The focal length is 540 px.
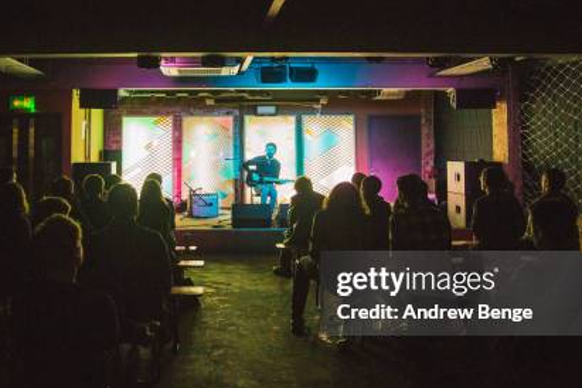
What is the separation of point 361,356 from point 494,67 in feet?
17.0

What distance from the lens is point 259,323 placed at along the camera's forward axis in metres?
5.36

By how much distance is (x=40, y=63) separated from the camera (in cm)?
870

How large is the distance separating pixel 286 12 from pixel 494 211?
9.74 feet

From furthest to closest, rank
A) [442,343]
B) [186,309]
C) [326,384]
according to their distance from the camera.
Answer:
[186,309] → [442,343] → [326,384]

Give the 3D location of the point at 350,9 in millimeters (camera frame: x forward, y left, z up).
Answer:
(5932, -628, 1987)

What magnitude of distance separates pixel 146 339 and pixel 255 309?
9.15 ft

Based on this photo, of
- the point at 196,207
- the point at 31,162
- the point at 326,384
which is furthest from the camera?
the point at 196,207

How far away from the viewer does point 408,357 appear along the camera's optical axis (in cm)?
450

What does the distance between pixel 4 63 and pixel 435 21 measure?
5781 millimetres

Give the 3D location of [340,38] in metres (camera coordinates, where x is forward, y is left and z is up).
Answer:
(5.95, -0.52, 1.68)

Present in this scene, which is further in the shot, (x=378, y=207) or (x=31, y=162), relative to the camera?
(x=31, y=162)

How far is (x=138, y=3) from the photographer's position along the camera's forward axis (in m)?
5.72

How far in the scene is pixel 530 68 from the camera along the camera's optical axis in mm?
9197

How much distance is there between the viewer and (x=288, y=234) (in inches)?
240

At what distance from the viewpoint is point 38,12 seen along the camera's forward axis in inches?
227

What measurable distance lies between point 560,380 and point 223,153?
1021 centimetres

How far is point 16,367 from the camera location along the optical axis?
217 centimetres

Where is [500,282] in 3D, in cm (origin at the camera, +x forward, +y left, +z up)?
(508, -187, -80)

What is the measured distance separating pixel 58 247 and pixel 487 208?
364 cm

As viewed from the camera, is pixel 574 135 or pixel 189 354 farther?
pixel 574 135

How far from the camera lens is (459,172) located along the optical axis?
9.51 meters

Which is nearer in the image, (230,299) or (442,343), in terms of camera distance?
(442,343)
